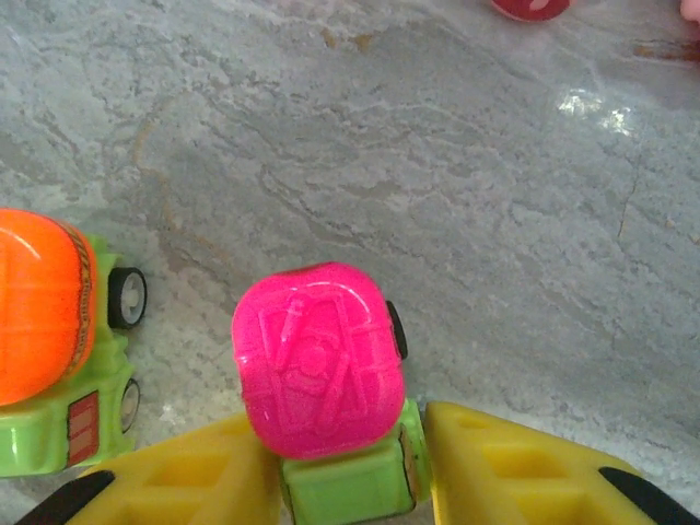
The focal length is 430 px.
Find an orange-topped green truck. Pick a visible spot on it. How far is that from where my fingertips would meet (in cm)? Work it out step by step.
Where the fingertips would meet: pixel (356, 424), depth ≈ 9.3 cm
Orange-topped green truck: pixel (69, 295), depth ≈ 6.5 cm
Ahead = object depth - fingertip depth = 6.5 - 9.3 = -2.8 cm
Right of the fingertips ≈ -4.4 cm
Down from the fingertips ≈ -3.0 cm
Total distance = √(ahead² + right² + down²) = √((-2.8)² + (-4.4)² + (-3.0)²) = 6.0 cm
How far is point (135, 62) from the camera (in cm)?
9.6
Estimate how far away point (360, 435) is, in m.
0.068
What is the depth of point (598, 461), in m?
0.064
